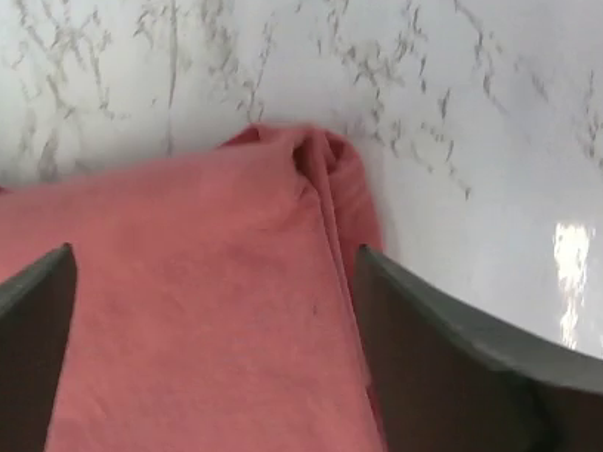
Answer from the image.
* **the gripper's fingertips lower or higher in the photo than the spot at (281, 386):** Higher.
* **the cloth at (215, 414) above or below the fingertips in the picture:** Below.
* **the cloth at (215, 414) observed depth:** 24.4 centimetres.
